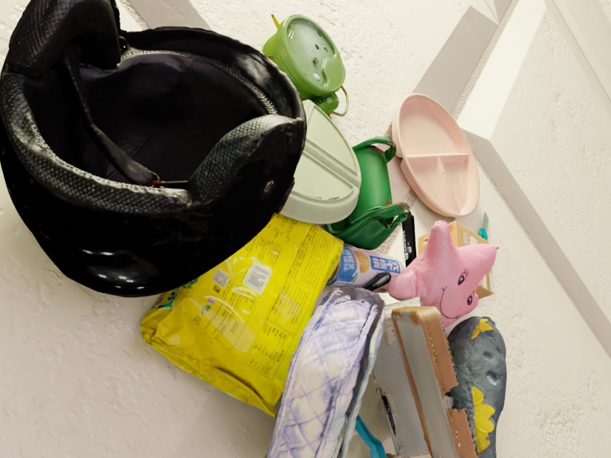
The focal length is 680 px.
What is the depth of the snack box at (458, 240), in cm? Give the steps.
Edge pixels: (419, 236), (493, 293)
Physical size ≈ 14.5 cm
Size in the image = √((493 - 419)² + (293 - 236)²) = 93 px
Distance = focal length · physical size / size in the image = 680 · 14.5 / 93 = 106.0 cm
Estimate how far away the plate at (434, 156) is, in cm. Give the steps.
Edge pixels: (409, 95), (461, 217)
Physical size ≈ 22.8 cm
Size in the image = √((461 - 409)² + (217 - 95)²) = 133 px
Distance = focal length · physical size / size in the image = 680 · 22.8 / 133 = 116.6 cm
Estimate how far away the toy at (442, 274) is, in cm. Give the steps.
Edge pixels: (492, 244), (443, 327)
Physical size ≈ 13.2 cm
Size in the image = √((492 - 443)² + (327 - 244)²) = 96 px
Distance = focal length · physical size / size in the image = 680 · 13.2 / 96 = 93.5 cm
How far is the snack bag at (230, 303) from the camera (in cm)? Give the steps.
Edge pixels: (284, 216), (200, 379)
Physical size ≈ 19.4 cm
Size in the image = √((284 - 200)² + (379 - 216)²) = 183 px
Distance = focal length · physical size / size in the image = 680 · 19.4 / 183 = 72.1 cm
